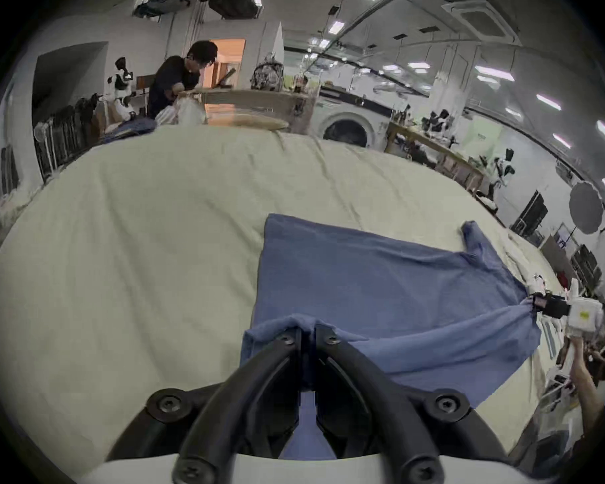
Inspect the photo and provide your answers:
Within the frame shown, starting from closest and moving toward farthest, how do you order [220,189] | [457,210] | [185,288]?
[185,288] < [220,189] < [457,210]

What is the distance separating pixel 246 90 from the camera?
101.9cm

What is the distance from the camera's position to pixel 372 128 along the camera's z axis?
120.7 cm

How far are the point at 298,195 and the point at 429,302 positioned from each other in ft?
0.934

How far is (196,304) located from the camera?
0.166m

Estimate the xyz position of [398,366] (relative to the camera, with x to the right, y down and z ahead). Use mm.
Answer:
(86, 112, 133)

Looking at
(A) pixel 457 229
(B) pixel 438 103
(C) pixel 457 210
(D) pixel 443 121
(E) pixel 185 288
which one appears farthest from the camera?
(B) pixel 438 103

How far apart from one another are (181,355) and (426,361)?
0.761 ft

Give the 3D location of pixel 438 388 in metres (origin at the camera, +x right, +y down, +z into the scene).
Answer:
(0.135, 0.145, 0.117)

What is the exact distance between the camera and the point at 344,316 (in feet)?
0.634

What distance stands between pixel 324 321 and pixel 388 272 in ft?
0.411

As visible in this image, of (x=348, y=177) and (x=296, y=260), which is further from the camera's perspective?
(x=348, y=177)

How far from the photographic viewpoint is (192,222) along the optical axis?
0.240 meters

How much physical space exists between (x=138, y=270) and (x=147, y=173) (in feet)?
0.887

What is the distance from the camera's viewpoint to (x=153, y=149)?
1.305 ft

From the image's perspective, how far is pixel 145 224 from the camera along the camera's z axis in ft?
0.705

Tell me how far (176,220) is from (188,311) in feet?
0.475

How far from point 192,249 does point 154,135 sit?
650 mm

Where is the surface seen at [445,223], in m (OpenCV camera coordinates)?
(0.395, -0.053, 0.427)

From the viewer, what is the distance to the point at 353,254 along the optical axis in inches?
10.27

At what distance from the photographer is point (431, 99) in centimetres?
414.0

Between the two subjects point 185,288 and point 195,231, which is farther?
point 195,231

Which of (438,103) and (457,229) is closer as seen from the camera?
(457,229)
